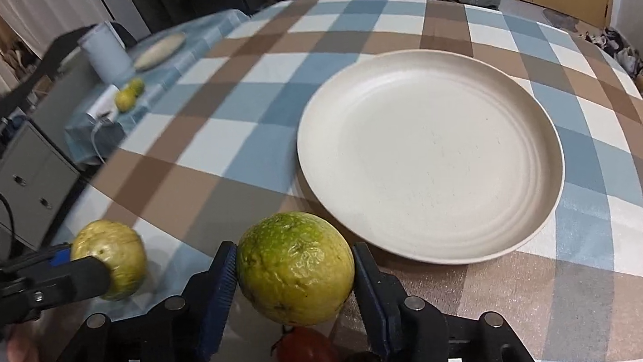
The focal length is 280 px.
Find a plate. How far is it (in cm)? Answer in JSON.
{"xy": [427, 152], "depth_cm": 18.5}
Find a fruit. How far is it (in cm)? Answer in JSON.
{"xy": [294, 262], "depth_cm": 9.3}
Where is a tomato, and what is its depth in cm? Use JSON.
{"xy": [306, 354], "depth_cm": 11.4}
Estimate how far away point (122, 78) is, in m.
0.800
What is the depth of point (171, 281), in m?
0.186
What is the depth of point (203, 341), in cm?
6.3
